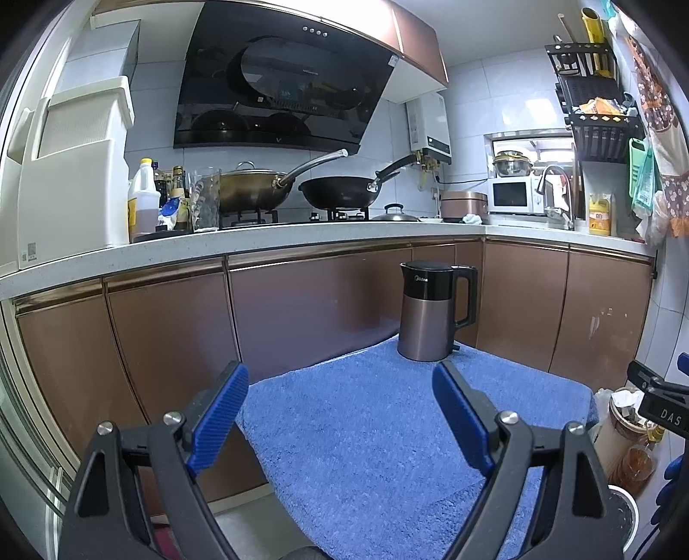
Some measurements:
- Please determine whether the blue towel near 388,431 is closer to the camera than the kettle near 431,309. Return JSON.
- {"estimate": true}
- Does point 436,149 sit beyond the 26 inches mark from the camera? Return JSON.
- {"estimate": true}
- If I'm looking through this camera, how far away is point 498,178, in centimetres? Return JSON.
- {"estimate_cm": 145.1}
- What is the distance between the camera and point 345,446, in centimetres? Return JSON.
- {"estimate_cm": 36.7}
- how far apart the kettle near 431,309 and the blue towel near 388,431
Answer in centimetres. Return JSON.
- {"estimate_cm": 31.4}
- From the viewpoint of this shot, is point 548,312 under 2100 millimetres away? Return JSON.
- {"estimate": true}
